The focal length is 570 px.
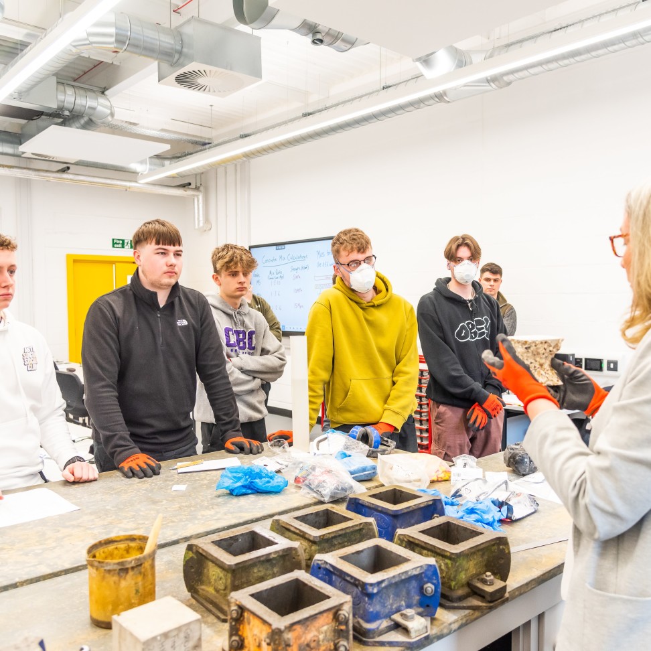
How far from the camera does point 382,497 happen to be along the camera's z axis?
58.1 inches

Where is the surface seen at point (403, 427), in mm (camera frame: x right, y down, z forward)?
(353, 462, 2600)

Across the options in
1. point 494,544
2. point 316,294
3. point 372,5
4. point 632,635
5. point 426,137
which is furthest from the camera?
point 316,294

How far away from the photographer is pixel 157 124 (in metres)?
6.92

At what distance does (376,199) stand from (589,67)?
2230 mm

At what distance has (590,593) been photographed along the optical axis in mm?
925

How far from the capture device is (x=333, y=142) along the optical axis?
621cm

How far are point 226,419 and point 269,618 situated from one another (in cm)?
149

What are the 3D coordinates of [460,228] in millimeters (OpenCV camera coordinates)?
(1187, -851, 5051)

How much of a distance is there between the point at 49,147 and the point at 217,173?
2.61m

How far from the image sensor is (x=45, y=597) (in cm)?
114

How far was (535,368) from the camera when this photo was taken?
119 cm

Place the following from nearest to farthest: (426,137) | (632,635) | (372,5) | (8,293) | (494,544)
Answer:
(632,635) → (494,544) → (8,293) → (372,5) → (426,137)

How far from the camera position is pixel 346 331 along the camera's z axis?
2.50 meters

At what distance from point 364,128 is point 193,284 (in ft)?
12.1

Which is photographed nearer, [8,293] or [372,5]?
[8,293]

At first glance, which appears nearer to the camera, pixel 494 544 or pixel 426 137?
pixel 494 544

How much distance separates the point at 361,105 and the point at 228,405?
2.80 m

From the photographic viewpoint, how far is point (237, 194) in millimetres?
7473

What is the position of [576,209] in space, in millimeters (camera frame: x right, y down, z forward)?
(1867, -865, 4273)

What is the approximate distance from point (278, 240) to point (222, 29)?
133 inches

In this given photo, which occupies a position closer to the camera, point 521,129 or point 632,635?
point 632,635

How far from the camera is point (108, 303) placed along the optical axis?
2.08m
